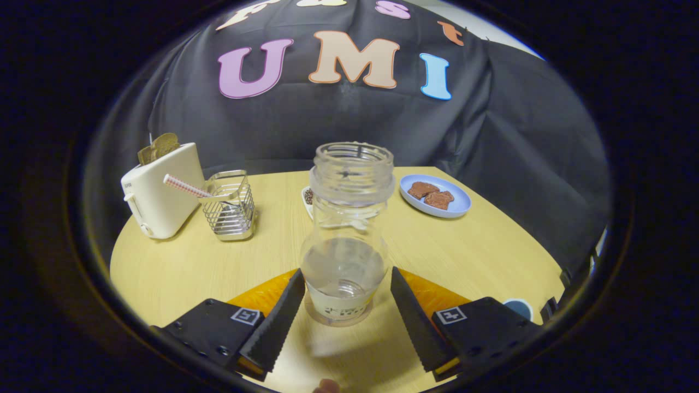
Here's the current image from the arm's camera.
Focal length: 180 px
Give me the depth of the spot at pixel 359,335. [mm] 134 millimeters.
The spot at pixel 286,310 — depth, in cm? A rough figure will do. 9 centimeters.
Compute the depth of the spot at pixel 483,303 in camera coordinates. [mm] 64 millimeters.
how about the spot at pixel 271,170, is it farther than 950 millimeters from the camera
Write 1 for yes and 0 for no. 0
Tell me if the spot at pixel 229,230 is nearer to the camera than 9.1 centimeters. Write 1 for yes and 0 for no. 0
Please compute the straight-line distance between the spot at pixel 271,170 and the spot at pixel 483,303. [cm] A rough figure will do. 66 centimeters.
